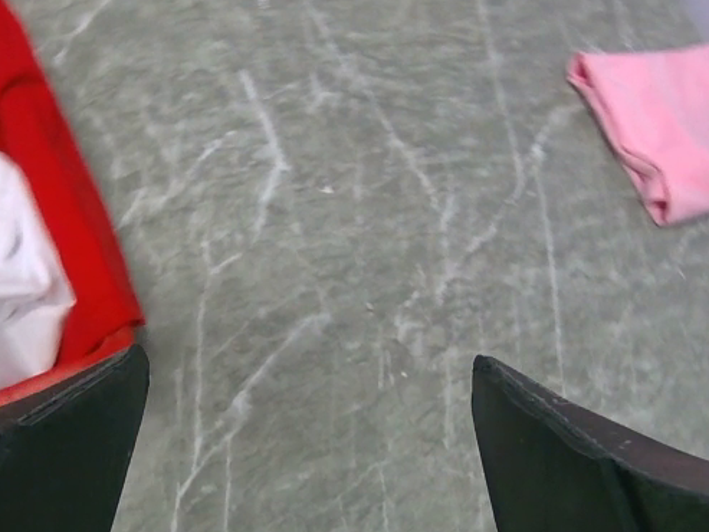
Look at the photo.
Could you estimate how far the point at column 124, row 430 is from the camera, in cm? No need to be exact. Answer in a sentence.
The camera sees the point at column 124, row 430 at a depth of 13 centimeters.
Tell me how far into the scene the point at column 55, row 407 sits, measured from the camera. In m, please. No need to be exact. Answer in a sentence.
The camera sees the point at column 55, row 407 at a depth of 0.10 meters.
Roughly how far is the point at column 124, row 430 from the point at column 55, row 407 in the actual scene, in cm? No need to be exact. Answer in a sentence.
The 3D distance between the point at column 124, row 430 and the point at column 55, row 407 comes to 3 centimeters.
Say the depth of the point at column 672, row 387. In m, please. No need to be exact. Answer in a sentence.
The distance between the lens and the point at column 672, row 387 is 0.49 meters.
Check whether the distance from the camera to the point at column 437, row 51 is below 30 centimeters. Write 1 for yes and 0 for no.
0
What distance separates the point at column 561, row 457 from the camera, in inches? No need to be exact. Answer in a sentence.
The depth of the point at column 561, row 457 is 4 inches.
